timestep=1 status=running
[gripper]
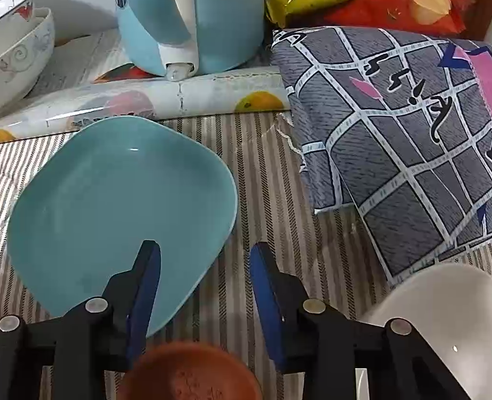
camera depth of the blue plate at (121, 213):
19.2 cm.
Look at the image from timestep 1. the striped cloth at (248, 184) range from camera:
20.9 cm.
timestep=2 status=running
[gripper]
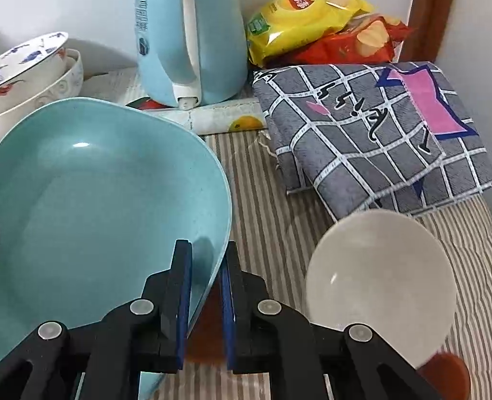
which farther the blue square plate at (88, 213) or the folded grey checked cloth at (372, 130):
The folded grey checked cloth.
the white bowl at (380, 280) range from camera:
23.1 cm.
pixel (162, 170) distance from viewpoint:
14.8 cm.
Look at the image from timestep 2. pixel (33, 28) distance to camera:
32.3 cm.
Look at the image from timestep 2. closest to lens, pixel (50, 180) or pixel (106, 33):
Pixel (50, 180).
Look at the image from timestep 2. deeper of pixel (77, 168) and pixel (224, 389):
Pixel (224, 389).
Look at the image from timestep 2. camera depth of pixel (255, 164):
31.2 cm.
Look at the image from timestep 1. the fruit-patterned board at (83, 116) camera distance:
21.1 cm.
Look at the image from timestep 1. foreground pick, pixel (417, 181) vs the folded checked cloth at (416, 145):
Pixel (417, 181).
